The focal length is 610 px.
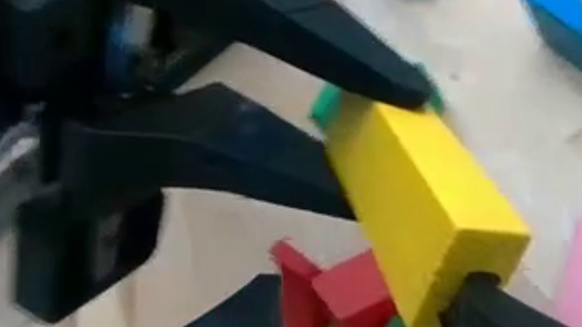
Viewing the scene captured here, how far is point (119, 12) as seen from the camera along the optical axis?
0.159m

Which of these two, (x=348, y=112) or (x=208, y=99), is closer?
(x=348, y=112)

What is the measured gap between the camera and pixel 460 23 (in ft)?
1.129

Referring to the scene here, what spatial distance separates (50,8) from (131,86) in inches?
1.29

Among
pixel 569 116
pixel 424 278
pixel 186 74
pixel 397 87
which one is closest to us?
pixel 424 278

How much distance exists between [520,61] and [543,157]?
0.065 metres

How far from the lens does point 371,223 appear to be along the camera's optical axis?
0.126m

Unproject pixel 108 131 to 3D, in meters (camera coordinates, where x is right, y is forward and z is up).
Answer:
(-0.045, 0.153, 0.008)

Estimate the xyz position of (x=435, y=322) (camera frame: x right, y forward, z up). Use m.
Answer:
(0.025, 0.104, -0.028)

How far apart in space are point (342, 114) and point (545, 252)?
118mm

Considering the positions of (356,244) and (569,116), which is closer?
(569,116)

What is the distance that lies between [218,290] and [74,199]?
6.79 inches

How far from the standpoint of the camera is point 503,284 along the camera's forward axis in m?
0.103

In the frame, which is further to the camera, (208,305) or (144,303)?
(144,303)

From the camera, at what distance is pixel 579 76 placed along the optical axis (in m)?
0.266

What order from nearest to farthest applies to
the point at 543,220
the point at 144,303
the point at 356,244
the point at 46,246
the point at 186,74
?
the point at 46,246 → the point at 543,220 → the point at 356,244 → the point at 144,303 → the point at 186,74

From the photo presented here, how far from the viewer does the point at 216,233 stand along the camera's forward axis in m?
0.357

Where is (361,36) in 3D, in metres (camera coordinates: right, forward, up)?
(0.016, 0.142, 0.029)

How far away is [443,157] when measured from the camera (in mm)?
118

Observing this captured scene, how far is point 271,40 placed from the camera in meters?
0.139

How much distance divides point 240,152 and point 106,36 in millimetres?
46

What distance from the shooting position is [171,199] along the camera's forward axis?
1.364ft

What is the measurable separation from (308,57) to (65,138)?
0.221ft
